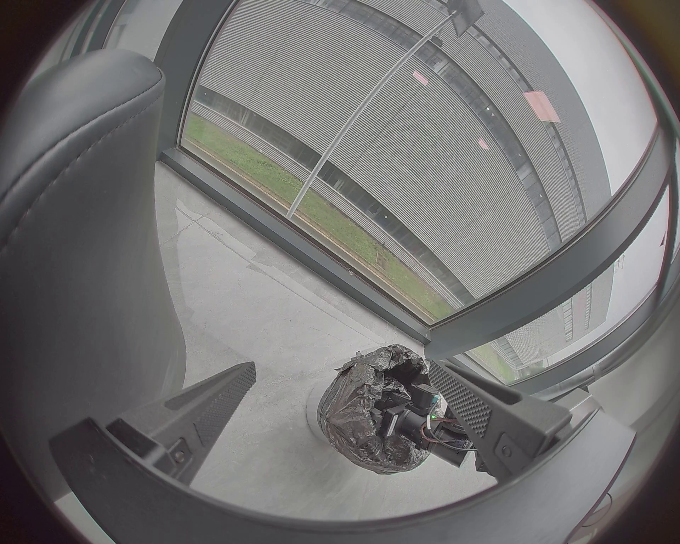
Question: Give the depth of the spot at pixel x=381, y=220 relative to the camera. Measure in mm. Digits only.
Answer: 555

Question: What's the camera's distance to the spot at pixel x=373, y=203? Measure in mm. Digits only.
Answer: 527

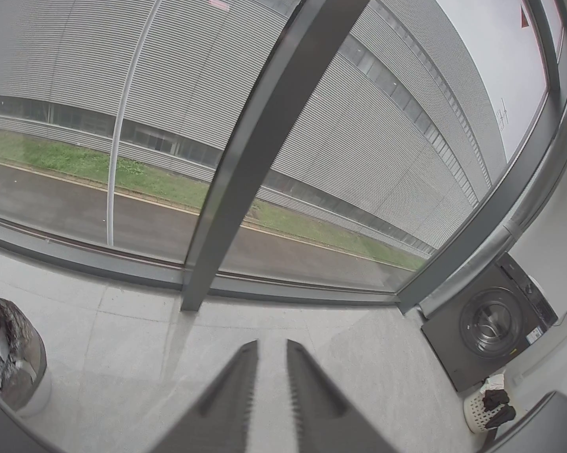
Question: Give the depth of the spot at pixel x=102, y=318 relative to the camera. Measure in mm. Digits only.
Answer: 446

Question: What's the camera's distance to the spot at pixel x=387, y=309? Measure in mm. Digits only.
Answer: 1283

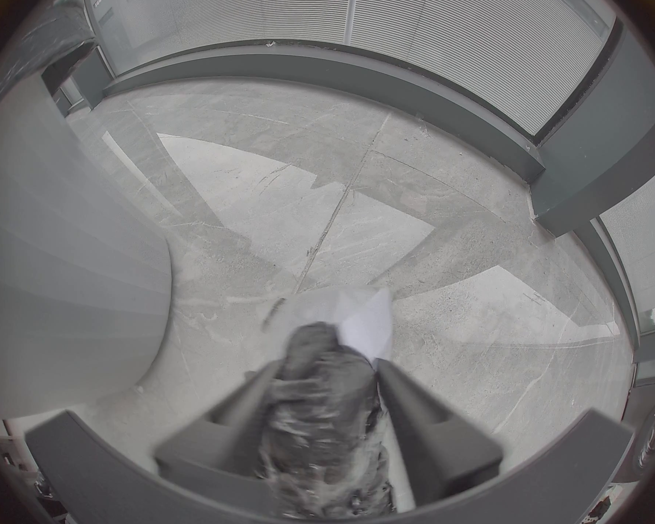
Question: Give the depth of the spot at pixel x=447, y=174 relative to the camera. Measure in mm. Digits only.
Answer: 213

Question: What's the camera's distance to the spot at pixel x=228, y=217? Measure in mm. Digits only.
Answer: 175

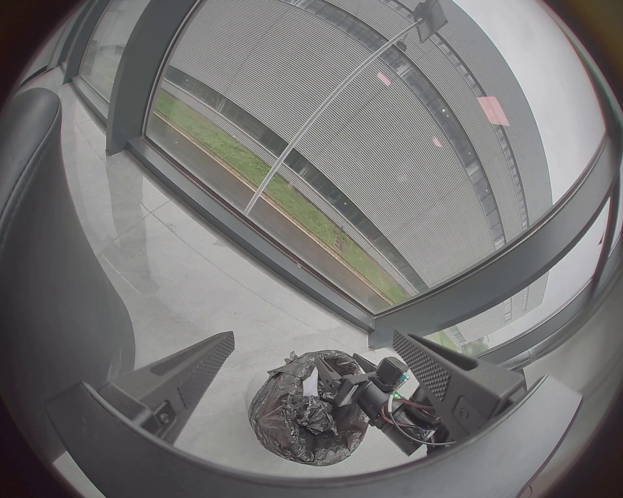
Question: Give the depth of the spot at pixel x=289, y=300 relative to the camera. Measure in mm. Digits only.
Answer: 613

Question: What's the camera's distance to the spot at pixel x=244, y=228? Measure in mm. Digits only.
Answer: 589

